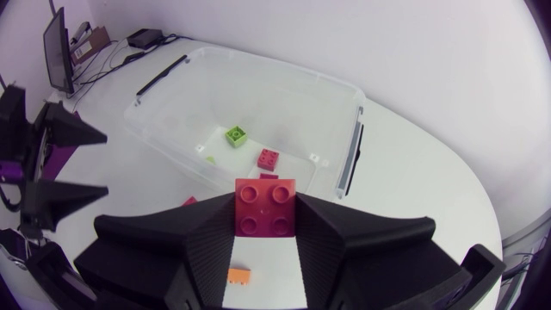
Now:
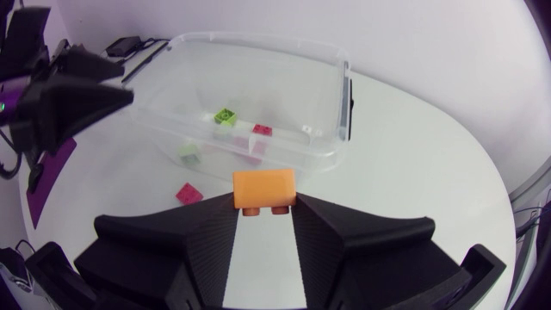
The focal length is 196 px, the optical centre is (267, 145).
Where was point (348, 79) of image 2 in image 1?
[360, 124]
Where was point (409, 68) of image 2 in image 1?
[425, 103]
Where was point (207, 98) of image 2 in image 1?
[221, 113]
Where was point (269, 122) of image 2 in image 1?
[278, 146]
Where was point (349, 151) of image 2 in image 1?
[352, 185]
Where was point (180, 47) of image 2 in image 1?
[199, 60]
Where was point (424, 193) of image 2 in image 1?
hidden
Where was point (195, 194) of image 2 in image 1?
hidden
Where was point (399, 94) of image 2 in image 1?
[412, 128]
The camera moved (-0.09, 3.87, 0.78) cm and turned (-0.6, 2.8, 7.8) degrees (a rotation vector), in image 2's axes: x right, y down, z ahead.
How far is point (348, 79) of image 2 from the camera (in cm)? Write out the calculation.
In image 1: (360, 124)
Lens distortion: too large to triangulate
Depth ≈ 20.7 cm
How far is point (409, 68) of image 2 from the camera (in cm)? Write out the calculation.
In image 1: (425, 103)
Lens distortion: too large to triangulate
Depth ≈ 40.3 cm
